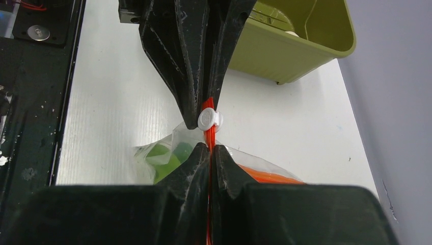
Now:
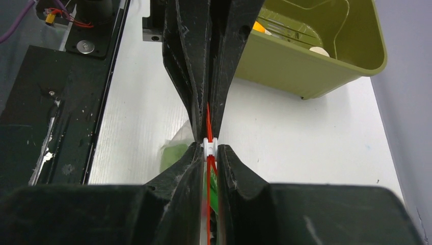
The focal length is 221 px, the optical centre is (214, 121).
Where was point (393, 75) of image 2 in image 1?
[358, 59]
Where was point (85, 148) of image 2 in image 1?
[48, 148]
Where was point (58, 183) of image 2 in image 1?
[18, 190]
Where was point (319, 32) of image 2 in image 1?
[290, 17]
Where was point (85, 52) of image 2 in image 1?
[39, 39]
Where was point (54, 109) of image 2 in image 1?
[5, 106]
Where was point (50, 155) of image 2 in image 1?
[4, 159]
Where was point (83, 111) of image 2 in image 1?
[42, 106]
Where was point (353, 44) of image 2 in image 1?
[323, 27]
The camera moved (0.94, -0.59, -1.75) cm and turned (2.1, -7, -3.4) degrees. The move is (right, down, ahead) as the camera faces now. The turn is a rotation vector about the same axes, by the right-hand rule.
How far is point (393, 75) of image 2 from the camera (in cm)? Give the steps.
Match in image 1: (358, 59)
Lens distortion: small
Without the rotation = (358, 59) rotated by (-2.1, 7, 3.4) degrees = (402, 72)
Shift in x = 402 − 393 = 9 px, too small to triangulate
Estimated depth ≈ 63.2 cm
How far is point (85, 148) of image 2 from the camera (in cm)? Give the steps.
Match in image 1: (48, 148)
Lens distortion: small
Without the rotation = (48, 148) rotated by (-2.1, 7, 3.4) degrees = (85, 145)
Shift in y = 145 − 148 = -3 px, too small to triangulate
Estimated depth ≈ 35.9 cm
